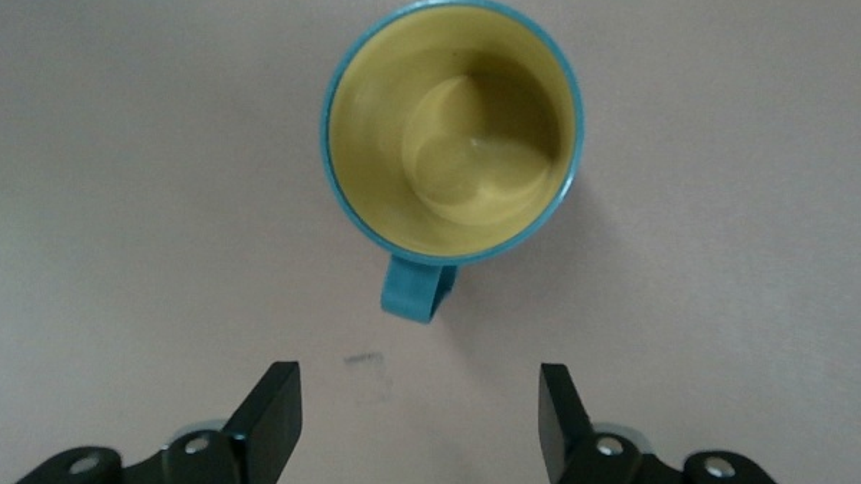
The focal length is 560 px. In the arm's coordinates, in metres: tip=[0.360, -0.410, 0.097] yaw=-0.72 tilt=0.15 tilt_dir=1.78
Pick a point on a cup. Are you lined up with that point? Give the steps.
Cup: at (452, 134)
Going straight down, the gripper lands at: (459, 327)
Error right in the picture ≈ -0.001 m
Error up in the picture ≈ 0.092 m
Picture right, in the arm's axes = (cos(yaw), sin(yaw)) = (cos(-0.72), sin(-0.72)) = (0.752, -0.659)
Picture up, in the arm's axes = (-sin(yaw), cos(yaw)) = (0.659, 0.752)
Move = error right × picture right + error up × picture up = -0.001 × (0.752, -0.659) + 0.092 × (0.659, 0.752) = (0.060, 0.070) m
Target = tip + move = (0.360, -0.410) + (0.060, 0.070) = (0.420, -0.340) m
Distance to move = √(0.060² + 0.070²) = 0.092 m
Lined up (within 0.02 m)? 0.092 ≥ 0.02, so no
